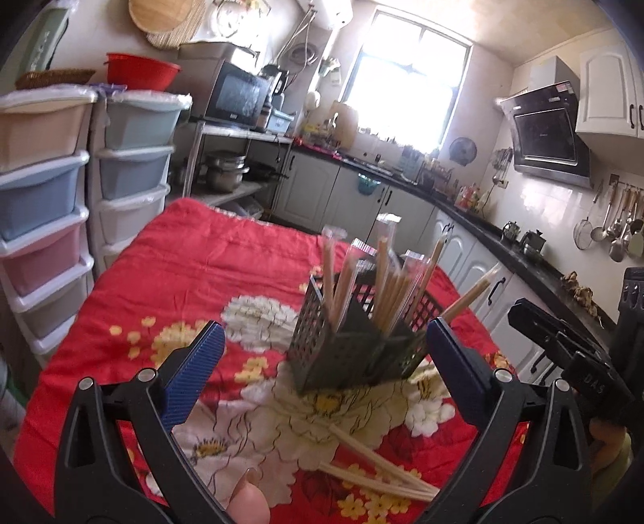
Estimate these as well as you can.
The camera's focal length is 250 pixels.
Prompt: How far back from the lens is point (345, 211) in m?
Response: 1.97 metres.

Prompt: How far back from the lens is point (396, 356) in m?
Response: 0.27 metres.

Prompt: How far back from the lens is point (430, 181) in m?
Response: 2.14 metres.

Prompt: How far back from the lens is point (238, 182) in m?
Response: 1.27 metres.

